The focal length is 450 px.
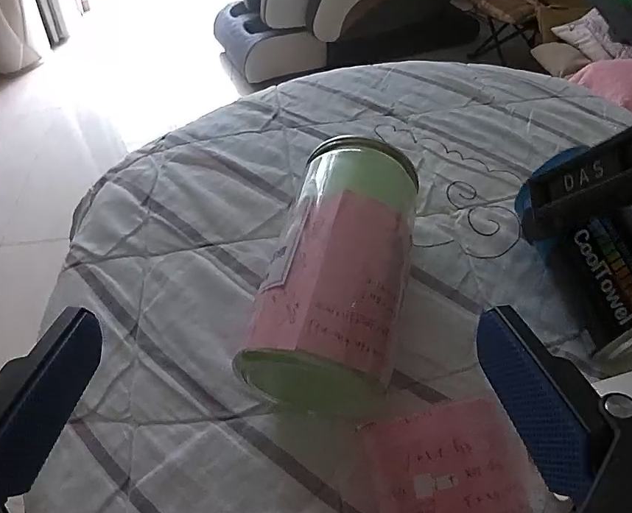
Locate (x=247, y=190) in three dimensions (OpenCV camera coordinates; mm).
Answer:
(-46, -44, 300)

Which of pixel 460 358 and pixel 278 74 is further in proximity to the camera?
pixel 278 74

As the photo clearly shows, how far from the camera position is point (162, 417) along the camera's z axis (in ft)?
0.678

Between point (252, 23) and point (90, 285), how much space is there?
1646mm

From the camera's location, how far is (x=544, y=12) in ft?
3.832

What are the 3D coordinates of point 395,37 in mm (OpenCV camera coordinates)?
(343, -887, 1695)

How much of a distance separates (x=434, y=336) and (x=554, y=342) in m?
0.070

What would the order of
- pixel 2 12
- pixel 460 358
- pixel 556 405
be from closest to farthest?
pixel 556 405, pixel 460 358, pixel 2 12

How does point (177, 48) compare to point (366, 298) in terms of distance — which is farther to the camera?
point (177, 48)

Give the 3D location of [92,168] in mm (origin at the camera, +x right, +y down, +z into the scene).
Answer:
(-771, -285, 1411)

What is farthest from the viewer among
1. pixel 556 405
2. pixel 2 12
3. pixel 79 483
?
pixel 2 12

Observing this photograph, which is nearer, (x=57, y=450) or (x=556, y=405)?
(x=556, y=405)

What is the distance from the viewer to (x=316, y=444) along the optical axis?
201 millimetres

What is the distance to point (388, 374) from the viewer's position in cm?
18.1

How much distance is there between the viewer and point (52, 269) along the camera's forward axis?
1.138m

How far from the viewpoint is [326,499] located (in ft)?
0.605

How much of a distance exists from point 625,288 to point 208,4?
2.625 meters

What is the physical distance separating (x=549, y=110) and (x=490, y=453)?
0.325m

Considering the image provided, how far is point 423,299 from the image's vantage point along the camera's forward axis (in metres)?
0.248

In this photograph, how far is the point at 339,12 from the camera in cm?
148.2

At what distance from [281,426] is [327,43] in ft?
5.515

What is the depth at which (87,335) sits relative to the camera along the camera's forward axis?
9.9 cm
